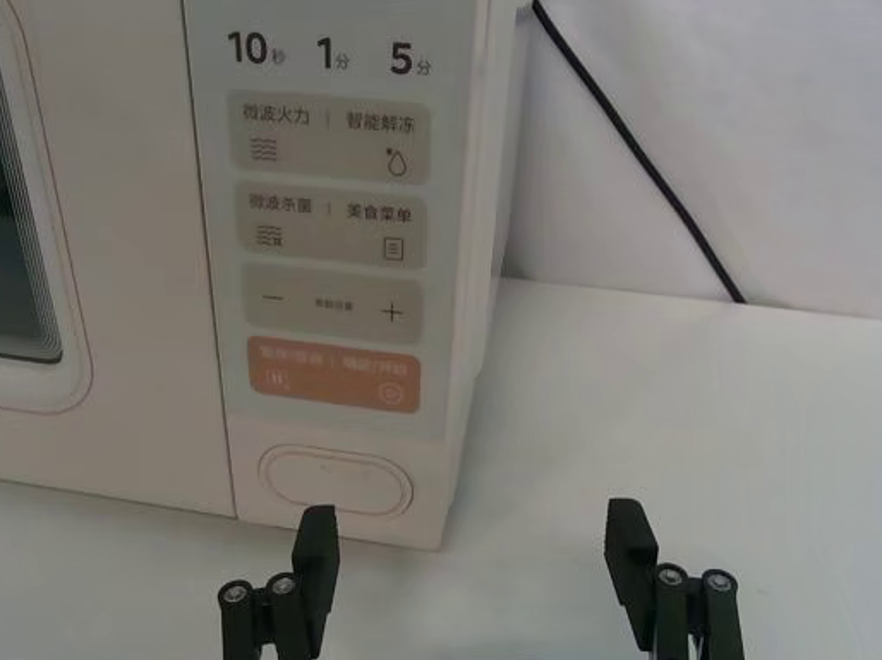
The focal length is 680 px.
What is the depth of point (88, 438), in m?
0.25
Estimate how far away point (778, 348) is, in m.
0.43
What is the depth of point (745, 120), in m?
0.43
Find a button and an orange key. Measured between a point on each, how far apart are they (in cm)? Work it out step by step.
Button: at (335, 482), depth ≈ 24.1 cm
Orange key: at (335, 376), depth ≈ 22.0 cm
Difference in the image plane ≈ 4.1 cm
Depth difference = 24.1 - 22.0 = 2.1 cm
Total distance = √(difference in the image plane² + depth difference²) = √(4.1² + 2.1²) = 4.6 cm
